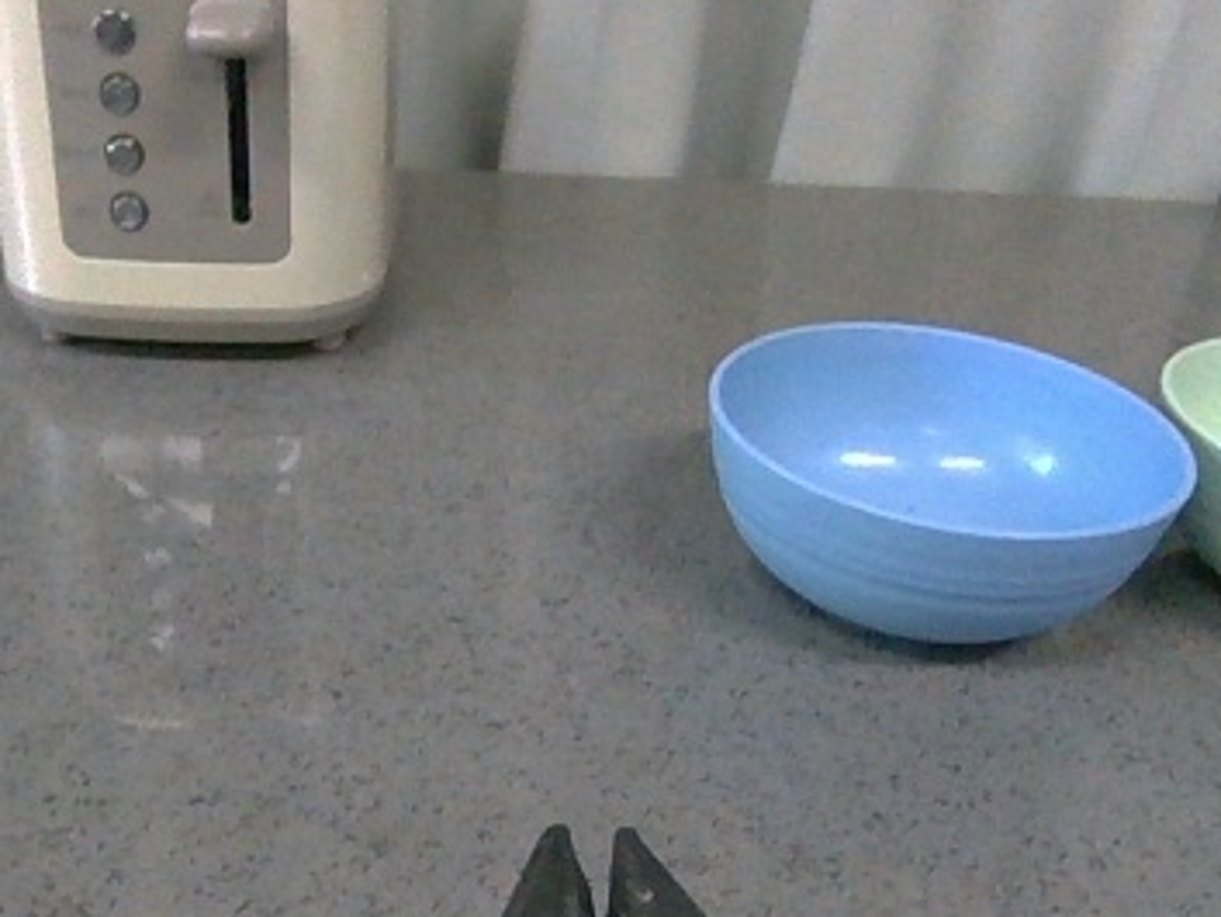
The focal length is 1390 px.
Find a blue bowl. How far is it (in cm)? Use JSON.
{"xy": [939, 482], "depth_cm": 44.4}
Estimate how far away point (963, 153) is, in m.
0.771
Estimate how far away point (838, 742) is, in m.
0.355
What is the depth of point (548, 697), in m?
0.366
